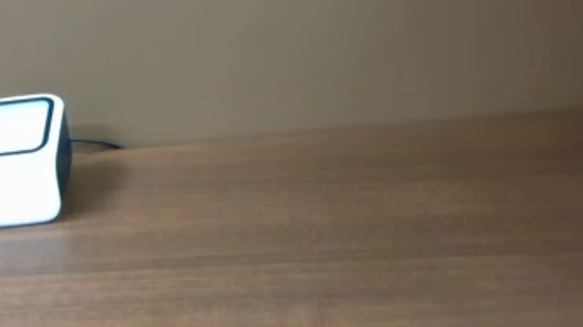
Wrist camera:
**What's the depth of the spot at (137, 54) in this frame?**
I'd say 57.4 centimetres.

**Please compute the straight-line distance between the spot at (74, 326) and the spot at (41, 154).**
approx 17.8 centimetres

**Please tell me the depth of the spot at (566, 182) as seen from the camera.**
The depth is 53.2 centimetres.

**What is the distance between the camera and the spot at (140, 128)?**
61.3 centimetres from the camera.

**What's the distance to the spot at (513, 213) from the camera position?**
Close to 48.7 centimetres.

